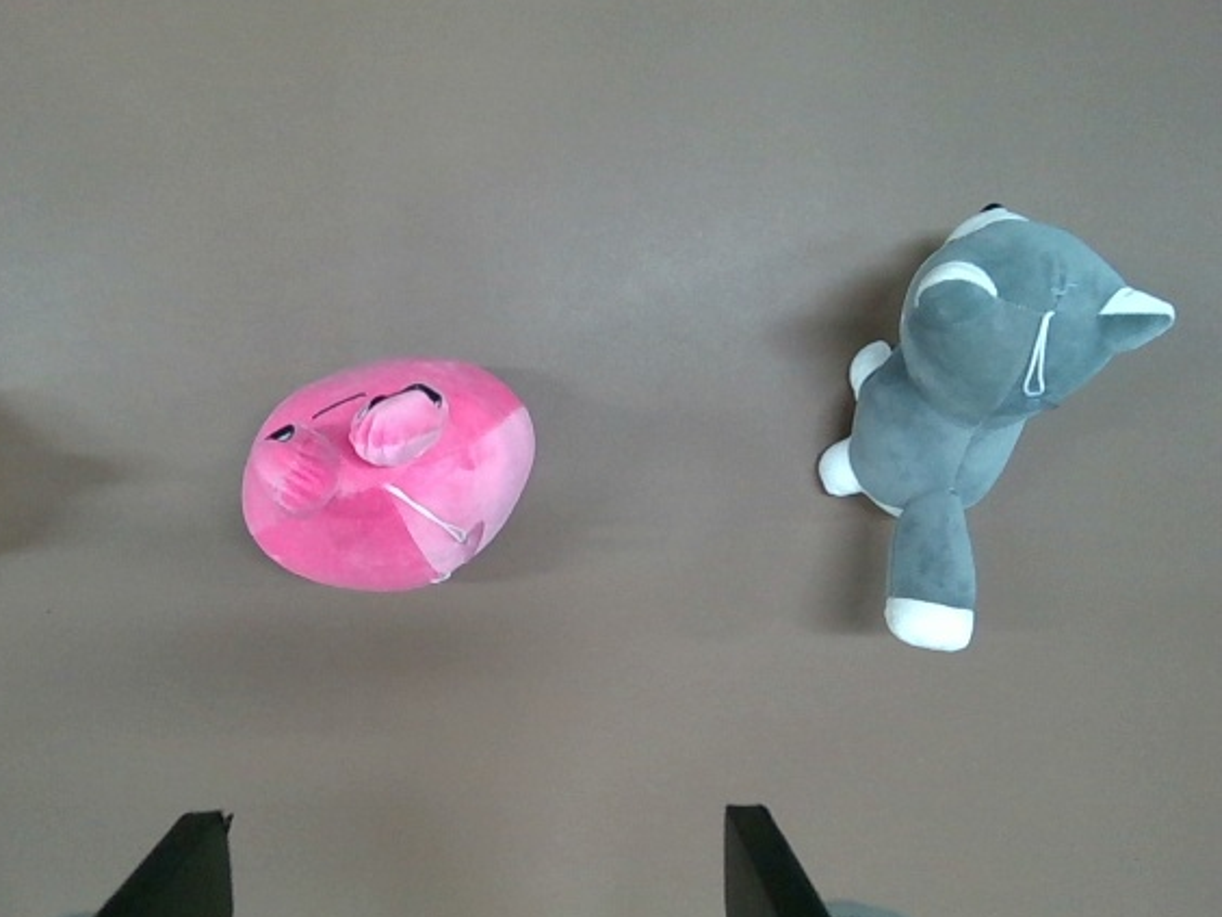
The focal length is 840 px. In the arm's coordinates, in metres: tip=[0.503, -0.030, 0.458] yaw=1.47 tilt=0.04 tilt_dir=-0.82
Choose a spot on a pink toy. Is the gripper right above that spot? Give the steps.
Pink toy: pixel (386, 471)
Where the gripper would land: (531, 505)
Error right in the image ≈ -0.075 m
Error up in the image ≈ 0.041 m
Image right, in the arm's axes = (cos(yaw), sin(yaw)) = (cos(1.47), sin(1.47)) = (0.101, 0.995)
Image up, in the arm's axes = (-sin(yaw), cos(yaw)) = (-0.995, 0.101)
Move = error right × image right + error up × image up = -0.075 × (0.101, 0.995) + 0.041 × (-0.995, 0.101) = (-0.048, -0.070) m
Goal = tip + move = (0.503, -0.030) + (-0.048, -0.070) = (0.455, -0.100) m
Distance to move = √((-0.048)² + (-0.070)²) = 0.085 m
Lined up (within 0.02 m)? 0.085 ≥ 0.02, so no
